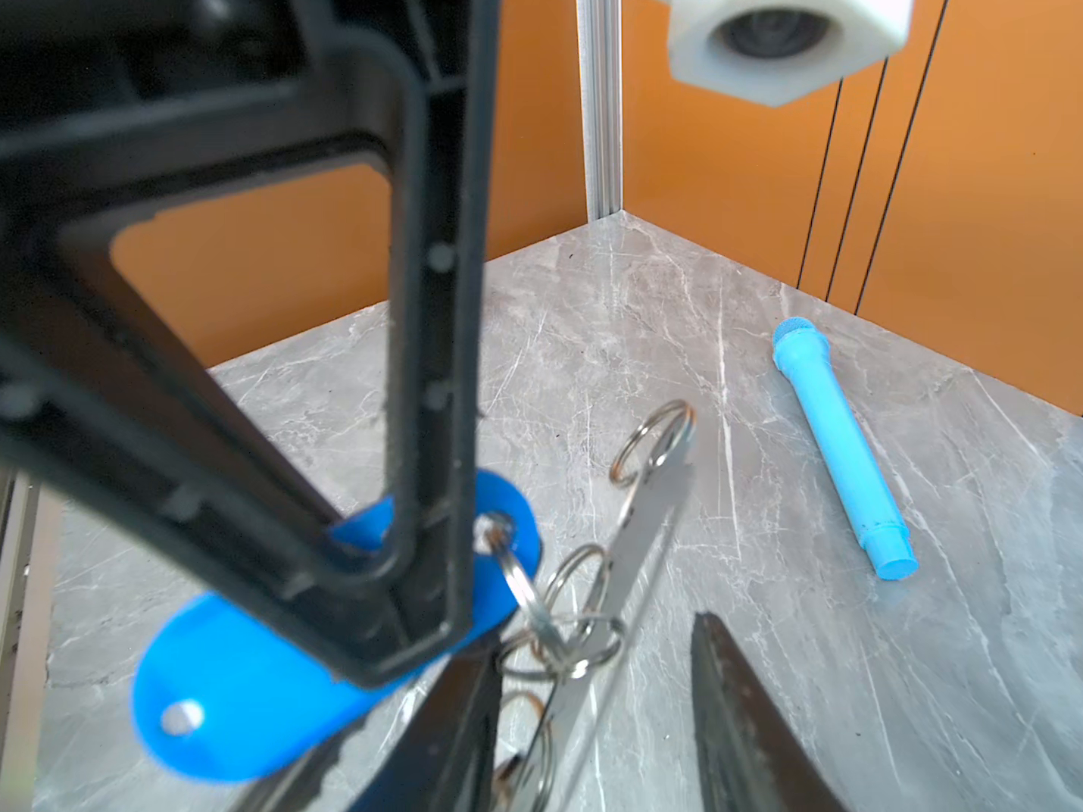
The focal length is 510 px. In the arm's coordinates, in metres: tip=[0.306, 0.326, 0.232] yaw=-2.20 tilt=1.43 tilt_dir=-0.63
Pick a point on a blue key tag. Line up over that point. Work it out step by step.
Blue key tag: pixel (216, 687)
Spot straight below the gripper: below the image
Gap right in the image ≈ -0.042 m
Gap up in the image ≈ -0.021 m (measured parallel to the ground, though from here the point appears above the landing spot)
Image right, in the arm's axes = (cos(yaw), sin(yaw)) = (cos(-2.20), sin(-2.20)) = (-0.589, -0.808)
Image up, in the arm's axes = (-sin(yaw), cos(yaw)) = (0.808, -0.589)
Move = gap right × image right + gap up × image up = -0.042 × (-0.589, -0.808) + (-0.021) × (0.808, -0.589) = (0.008, 0.046) m
Target = tip + move = (0.306, 0.326) + (0.008, 0.046) = (0.314, 0.372) m
Distance to move = √(0.008² + 0.046²) = 0.047 m
Lined up before moving (within 0.02 m)? 0.047 ≥ 0.02, so no
